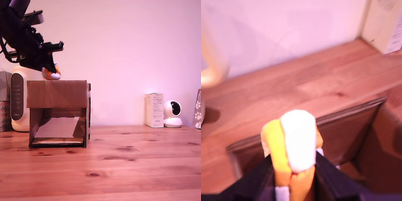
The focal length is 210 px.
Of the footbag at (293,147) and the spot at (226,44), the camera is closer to the footbag at (293,147).
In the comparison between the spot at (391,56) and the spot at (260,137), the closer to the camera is the spot at (260,137).
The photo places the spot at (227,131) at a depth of 37.7 cm.
